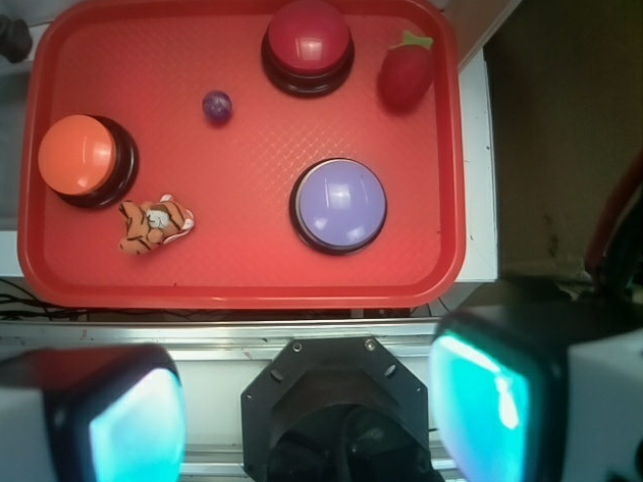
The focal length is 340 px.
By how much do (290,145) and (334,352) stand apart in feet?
0.607

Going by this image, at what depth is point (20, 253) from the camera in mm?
269

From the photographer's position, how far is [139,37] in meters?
0.304

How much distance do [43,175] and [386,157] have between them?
29.9 centimetres

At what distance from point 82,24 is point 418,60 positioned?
0.326m

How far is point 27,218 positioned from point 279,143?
0.237 metres

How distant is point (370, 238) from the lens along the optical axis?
27.9 centimetres

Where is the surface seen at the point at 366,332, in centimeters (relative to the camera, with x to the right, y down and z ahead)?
(3.9, 7.9, 29.0)

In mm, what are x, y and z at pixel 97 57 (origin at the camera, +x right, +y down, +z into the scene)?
(-216, -178, 300)

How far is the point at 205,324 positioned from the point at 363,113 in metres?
0.239

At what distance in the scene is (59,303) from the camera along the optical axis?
27.4cm

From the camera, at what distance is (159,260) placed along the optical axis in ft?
0.950

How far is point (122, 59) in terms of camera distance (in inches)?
11.87

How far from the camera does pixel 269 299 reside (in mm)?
287

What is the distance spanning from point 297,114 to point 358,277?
0.160 metres

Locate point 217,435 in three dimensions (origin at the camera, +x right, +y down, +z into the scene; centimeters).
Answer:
(-9.0, 16.9, 27.9)

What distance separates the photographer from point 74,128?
26.1 centimetres

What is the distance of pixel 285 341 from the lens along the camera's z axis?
287 millimetres
